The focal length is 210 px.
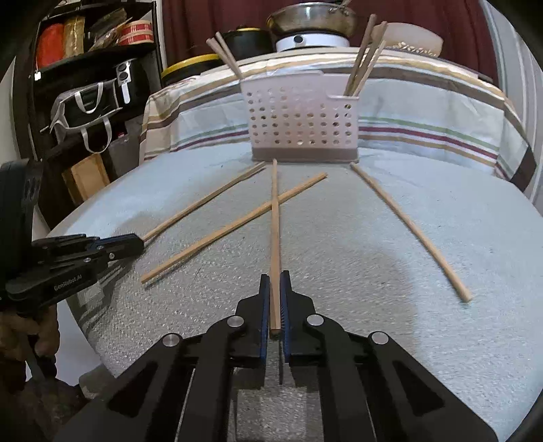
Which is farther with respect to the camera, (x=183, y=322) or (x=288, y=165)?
(x=288, y=165)

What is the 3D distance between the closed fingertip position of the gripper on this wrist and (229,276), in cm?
3.7

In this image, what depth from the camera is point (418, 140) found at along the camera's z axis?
36.7cm

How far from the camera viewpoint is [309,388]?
0.261 feet

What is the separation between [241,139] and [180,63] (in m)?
0.500

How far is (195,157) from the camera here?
440 millimetres

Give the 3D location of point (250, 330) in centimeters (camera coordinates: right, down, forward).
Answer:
(-0.8, 3.8, 7.2)

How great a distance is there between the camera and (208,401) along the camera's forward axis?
0.126 ft

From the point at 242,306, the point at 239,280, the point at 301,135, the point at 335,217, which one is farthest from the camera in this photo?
the point at 301,135

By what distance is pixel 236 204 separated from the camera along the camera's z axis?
23.2 cm

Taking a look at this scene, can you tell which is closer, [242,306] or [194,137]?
[242,306]

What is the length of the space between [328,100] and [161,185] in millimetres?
311

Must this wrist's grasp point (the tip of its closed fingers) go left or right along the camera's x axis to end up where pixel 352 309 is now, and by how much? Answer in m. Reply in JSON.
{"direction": "right", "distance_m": 0.047}

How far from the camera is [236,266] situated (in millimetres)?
156

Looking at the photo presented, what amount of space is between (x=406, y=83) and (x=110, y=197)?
699 millimetres

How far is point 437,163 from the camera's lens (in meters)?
0.286

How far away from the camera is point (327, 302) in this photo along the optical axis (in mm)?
121

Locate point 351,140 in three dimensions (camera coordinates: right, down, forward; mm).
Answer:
(121, -138, 287)

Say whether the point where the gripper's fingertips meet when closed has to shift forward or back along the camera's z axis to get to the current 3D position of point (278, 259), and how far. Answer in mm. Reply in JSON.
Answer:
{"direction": "forward", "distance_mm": 23}

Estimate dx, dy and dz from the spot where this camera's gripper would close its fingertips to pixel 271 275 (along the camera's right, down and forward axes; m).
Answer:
(-0.002, -0.006, 0.010)

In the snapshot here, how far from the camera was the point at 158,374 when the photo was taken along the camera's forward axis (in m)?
0.044

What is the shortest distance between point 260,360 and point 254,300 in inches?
1.34

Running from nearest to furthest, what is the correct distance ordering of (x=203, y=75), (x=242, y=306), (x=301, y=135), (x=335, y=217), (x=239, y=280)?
(x=242, y=306) < (x=239, y=280) < (x=335, y=217) < (x=301, y=135) < (x=203, y=75)

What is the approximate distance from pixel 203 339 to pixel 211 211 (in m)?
0.180

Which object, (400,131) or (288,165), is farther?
(400,131)

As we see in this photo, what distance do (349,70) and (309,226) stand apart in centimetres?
41.9

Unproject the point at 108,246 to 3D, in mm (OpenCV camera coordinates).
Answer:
(-148, 15, 143)
